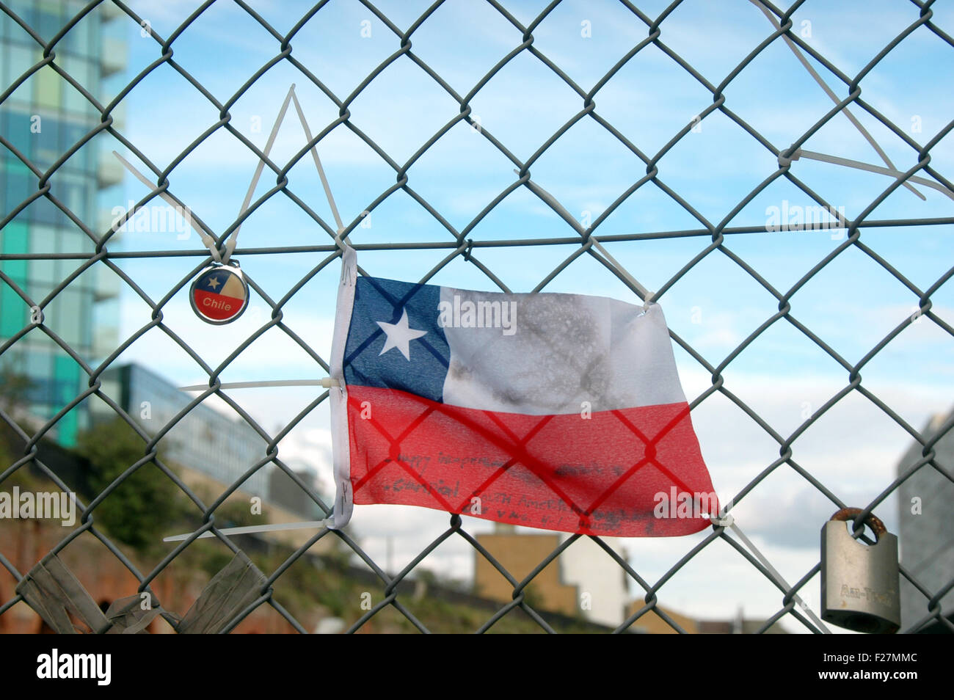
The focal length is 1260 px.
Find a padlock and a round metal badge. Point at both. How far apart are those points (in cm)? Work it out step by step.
Padlock: at (859, 577), depth ~ 67.6 cm
Round metal badge: at (219, 293), depth ~ 74.8 cm
Difference across the image ~ 39.1 cm
Depth difference = 74.8 - 67.6 = 7.2 cm
Distance = sqrt(difference across the image**2 + depth difference**2) = sqrt(39.1**2 + 7.2**2) = 39.8 cm
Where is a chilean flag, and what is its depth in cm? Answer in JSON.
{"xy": [514, 408], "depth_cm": 72.7}
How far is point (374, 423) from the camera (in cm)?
73.6
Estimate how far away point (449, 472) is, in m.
0.725
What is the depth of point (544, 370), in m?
0.726
